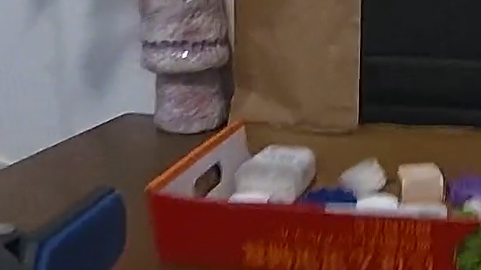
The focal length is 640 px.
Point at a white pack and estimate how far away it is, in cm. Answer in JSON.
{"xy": [281, 169], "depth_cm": 65.3}
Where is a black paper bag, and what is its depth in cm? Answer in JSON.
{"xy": [460, 12], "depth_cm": 75.5}
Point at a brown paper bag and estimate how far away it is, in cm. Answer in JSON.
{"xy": [298, 37], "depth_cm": 87.7}
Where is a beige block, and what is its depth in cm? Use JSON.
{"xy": [421, 184], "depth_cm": 62.7}
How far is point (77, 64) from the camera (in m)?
1.11
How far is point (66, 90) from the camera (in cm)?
112.7
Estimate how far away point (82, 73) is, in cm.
110.6
